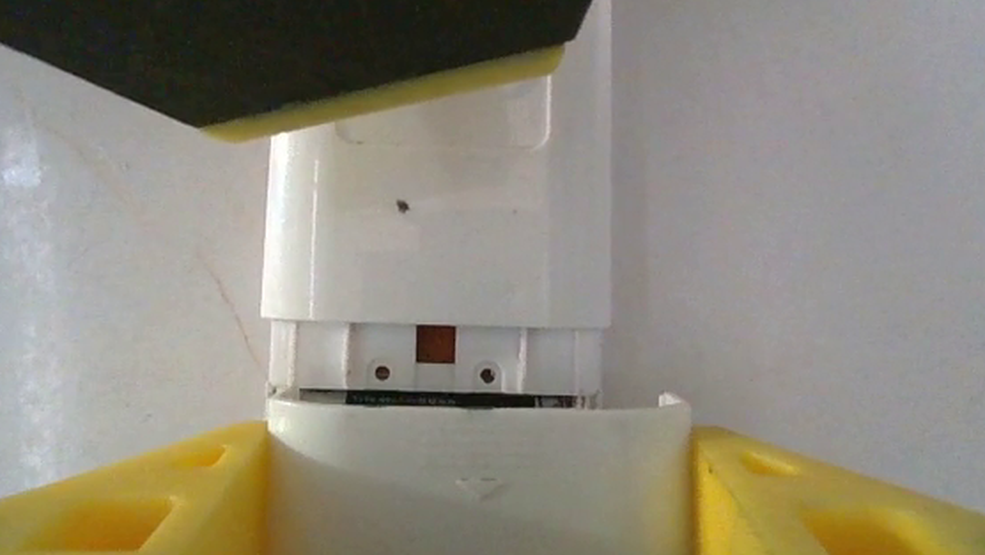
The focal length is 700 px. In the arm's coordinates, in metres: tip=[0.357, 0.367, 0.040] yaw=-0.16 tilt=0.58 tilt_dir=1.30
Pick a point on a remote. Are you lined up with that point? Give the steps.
Remote: at (442, 245)
Spot straight below the gripper: (483, 460)
Offset right in the image ≈ -0.007 m
Offset up in the image ≈ 0.029 m
Image right, in the arm's axes = (cos(yaw), sin(yaw)) = (cos(-0.16), sin(-0.16)) = (0.987, -0.159)
Image up, in the arm's axes = (-sin(yaw), cos(yaw)) = (0.159, 0.987)
Move = offset right × image right + offset up × image up = -0.007 × (0.987, -0.159) + 0.029 × (0.159, 0.987) = (-0.002, 0.030) m
Target = tip + move = (0.357, 0.367) + (-0.002, 0.030) = (0.355, 0.397) m
Length of the move = √((-0.002)² + 0.030²) = 0.030 m
Lined up (within 0.02 m)? 0.030 ≥ 0.02, so no
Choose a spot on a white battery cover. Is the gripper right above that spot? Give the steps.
White battery cover: at (479, 493)
Spot straight below the gripper: (483, 460)
Offset right in the image ≈ -0.002 m
Offset up in the image ≈ -0.001 m
Image right, in the arm's axes = (cos(yaw), sin(yaw)) = (cos(-0.16), sin(-0.16)) = (0.987, -0.159)
Image up, in the arm's axes = (-sin(yaw), cos(yaw)) = (0.159, 0.987)
Move = offset right × image right + offset up × image up = -0.002 × (0.987, -0.159) + (-0.001) × (0.159, 0.987) = (-0.002, -0.001) m
Target = tip + move = (0.357, 0.367) + (-0.002, -0.001) = (0.355, 0.366) m
Length of the move = √((-0.002)² + (-0.001)²) = 0.002 m
Lined up (within 0.02 m)? 0.002 < 0.02, so yes
